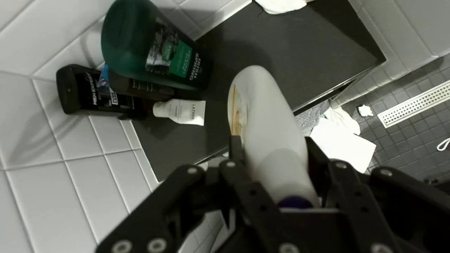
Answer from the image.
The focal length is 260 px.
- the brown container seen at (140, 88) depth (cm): 40
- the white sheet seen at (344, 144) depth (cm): 126
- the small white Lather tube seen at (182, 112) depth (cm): 50
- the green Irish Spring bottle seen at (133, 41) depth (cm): 27
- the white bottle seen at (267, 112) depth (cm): 16
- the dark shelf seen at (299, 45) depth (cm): 44
